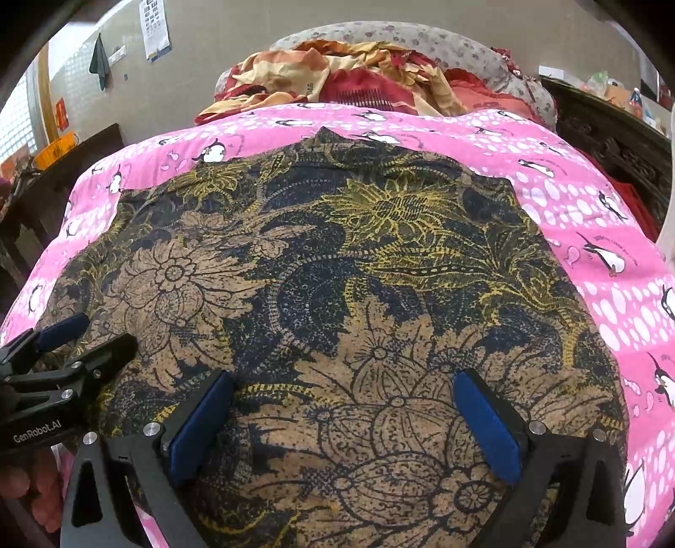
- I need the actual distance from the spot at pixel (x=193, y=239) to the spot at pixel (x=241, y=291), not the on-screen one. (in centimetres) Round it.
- Roughly 8 centimetres.
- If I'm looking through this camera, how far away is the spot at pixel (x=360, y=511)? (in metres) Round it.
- 0.07 metres from the camera.
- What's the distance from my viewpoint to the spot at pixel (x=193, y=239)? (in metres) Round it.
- 0.17 metres, roughly.
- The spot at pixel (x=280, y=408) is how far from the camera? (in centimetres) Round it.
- The depth is 10 centimetres.
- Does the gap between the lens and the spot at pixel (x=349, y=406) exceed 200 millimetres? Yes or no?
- No
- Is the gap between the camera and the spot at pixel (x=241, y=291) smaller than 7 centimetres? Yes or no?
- No
